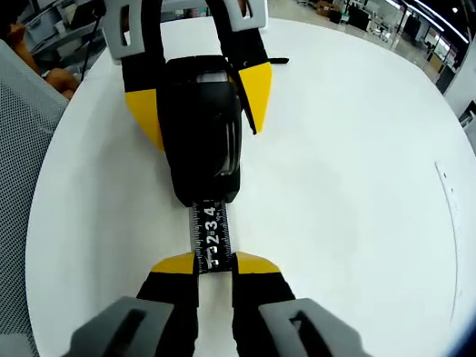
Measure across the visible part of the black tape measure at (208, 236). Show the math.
Real size: about 2.2 cm
Opposite edges: (194, 238), (228, 234)
Size in pixels = sqrt((228 - 194)^2 + (238 - 234)^2) = 34 px
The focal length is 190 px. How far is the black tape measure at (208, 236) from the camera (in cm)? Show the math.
Depth = focal length * real size / size in pixels = 190 * 2.2 / 34 = 12.3 cm
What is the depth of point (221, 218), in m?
0.127
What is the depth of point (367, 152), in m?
0.165
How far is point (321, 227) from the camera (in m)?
0.130
